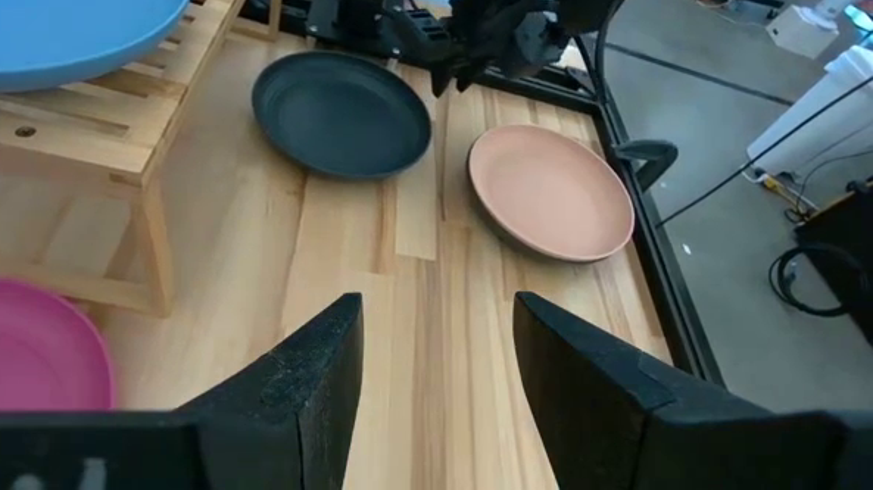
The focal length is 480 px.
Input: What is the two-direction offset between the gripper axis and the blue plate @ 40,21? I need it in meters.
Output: 0.208 meters to the left, 0.071 meters up
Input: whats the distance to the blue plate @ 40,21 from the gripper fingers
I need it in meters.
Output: around 0.289 meters
